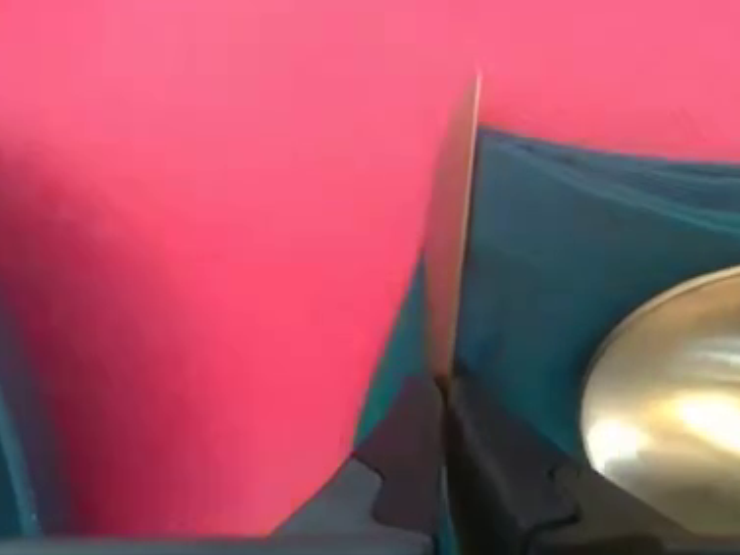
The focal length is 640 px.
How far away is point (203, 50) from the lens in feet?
0.390

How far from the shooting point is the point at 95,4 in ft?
0.408

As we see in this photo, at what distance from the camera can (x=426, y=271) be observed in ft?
0.366

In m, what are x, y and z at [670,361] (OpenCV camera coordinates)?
(0.048, 0.013, 0.099)

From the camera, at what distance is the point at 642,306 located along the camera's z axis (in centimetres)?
9.9

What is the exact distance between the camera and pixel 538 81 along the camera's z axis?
0.103 m

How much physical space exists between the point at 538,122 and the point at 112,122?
0.080 m

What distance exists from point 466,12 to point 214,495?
10.1cm

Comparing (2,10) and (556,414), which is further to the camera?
(2,10)

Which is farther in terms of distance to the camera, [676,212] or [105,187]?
[105,187]

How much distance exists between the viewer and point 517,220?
10.6 centimetres

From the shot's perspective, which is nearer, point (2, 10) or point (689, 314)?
point (689, 314)

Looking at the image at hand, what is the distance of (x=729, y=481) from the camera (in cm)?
9.7

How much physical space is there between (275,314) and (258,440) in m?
0.025

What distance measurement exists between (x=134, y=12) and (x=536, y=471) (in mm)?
109

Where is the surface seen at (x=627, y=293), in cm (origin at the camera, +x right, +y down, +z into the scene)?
(4.1, 0.3, 10.1)

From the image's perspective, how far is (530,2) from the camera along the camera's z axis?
10.3cm

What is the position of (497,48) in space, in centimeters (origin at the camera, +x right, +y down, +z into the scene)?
(2.1, -3.7, 10.5)

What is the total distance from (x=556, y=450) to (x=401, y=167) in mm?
56

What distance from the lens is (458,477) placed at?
8.6 centimetres

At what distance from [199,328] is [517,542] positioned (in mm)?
80
